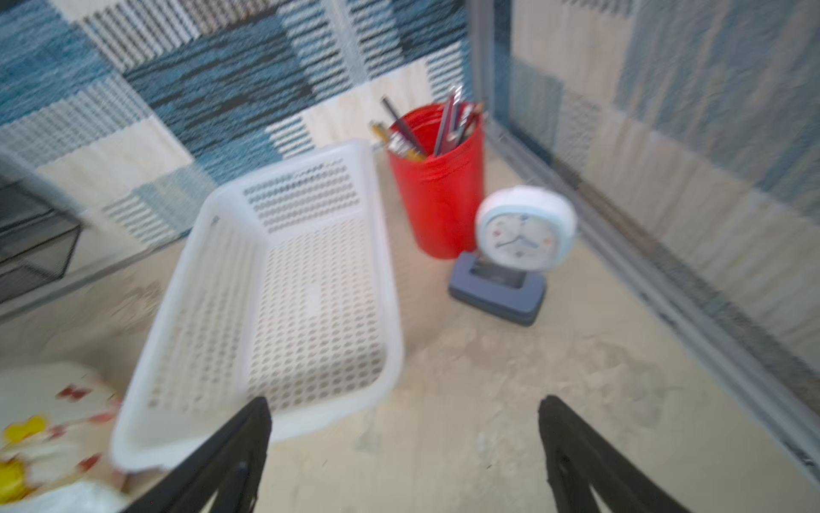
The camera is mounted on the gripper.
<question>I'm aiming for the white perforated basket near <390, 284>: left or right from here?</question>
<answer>Left</answer>
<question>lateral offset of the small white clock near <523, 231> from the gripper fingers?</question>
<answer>13.0 centimetres to the right</answer>
